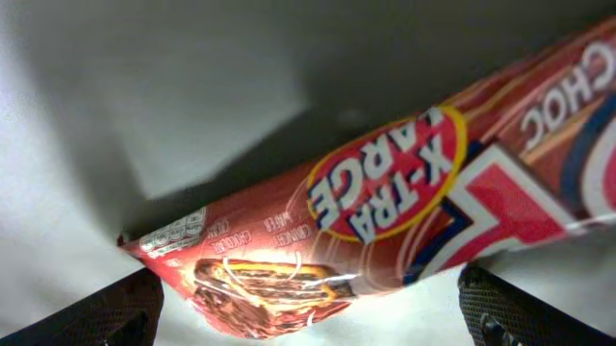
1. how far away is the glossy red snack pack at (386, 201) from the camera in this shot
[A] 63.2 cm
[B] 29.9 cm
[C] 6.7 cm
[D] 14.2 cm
[C] 6.7 cm
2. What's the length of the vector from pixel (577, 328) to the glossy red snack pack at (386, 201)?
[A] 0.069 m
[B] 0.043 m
[B] 0.043 m
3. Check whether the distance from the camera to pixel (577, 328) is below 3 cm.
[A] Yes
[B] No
[B] No
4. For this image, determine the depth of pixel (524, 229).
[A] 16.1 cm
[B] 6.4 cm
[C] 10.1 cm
[B] 6.4 cm
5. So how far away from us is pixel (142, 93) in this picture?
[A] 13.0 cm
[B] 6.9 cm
[B] 6.9 cm
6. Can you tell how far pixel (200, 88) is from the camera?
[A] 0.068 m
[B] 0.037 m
[A] 0.068 m
